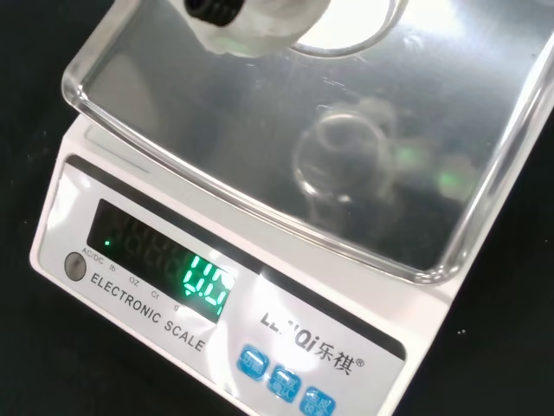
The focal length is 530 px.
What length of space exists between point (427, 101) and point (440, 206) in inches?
1.74

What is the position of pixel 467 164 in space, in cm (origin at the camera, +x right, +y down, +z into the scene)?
(7.1, -1.7, 20.1)

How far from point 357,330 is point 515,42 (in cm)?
13.0

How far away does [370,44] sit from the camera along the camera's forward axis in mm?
223

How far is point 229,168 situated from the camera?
217mm

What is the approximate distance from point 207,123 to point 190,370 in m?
0.11

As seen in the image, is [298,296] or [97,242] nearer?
[298,296]

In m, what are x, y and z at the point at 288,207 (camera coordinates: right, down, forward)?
(0.004, -0.001, 0.208)

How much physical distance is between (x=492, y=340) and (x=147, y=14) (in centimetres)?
21.8

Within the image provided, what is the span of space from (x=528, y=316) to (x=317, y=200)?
0.401ft

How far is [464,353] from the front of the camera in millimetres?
248

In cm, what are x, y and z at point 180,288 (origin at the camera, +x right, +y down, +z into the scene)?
(-4.5, 3.6, 23.9)

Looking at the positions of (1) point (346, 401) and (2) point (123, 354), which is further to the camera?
(2) point (123, 354)

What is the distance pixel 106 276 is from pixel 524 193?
20.9 centimetres

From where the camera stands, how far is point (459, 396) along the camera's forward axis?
0.24 m

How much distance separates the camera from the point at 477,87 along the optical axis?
20.9 cm

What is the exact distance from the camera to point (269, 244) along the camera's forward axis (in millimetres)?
219

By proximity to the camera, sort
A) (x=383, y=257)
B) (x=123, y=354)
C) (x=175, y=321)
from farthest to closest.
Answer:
1. (x=123, y=354)
2. (x=175, y=321)
3. (x=383, y=257)

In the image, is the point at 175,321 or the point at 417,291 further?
the point at 175,321

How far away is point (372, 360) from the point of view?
0.21 m

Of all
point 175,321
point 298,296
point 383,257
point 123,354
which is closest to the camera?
point 383,257

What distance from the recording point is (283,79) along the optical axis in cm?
22.6

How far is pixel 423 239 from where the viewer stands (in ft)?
0.64
